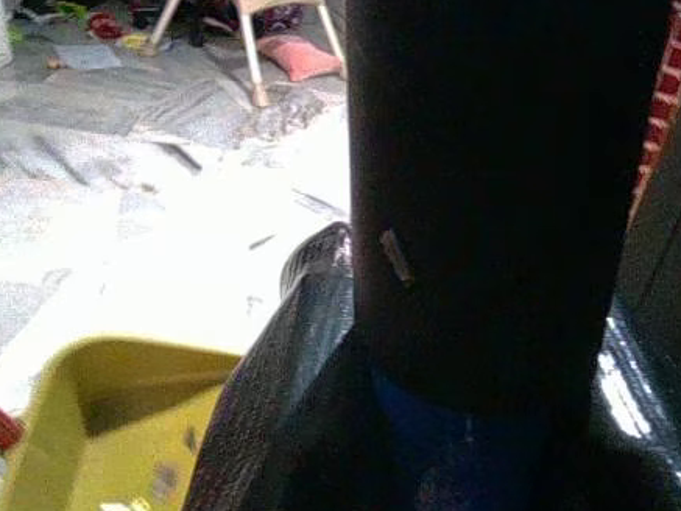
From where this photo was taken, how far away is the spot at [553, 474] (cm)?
6.4
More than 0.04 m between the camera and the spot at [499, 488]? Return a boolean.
True
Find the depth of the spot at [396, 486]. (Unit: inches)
2.7
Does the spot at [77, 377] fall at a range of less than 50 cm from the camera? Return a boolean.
False
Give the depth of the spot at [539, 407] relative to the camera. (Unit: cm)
6.1
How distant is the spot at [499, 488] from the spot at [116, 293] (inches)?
55.2
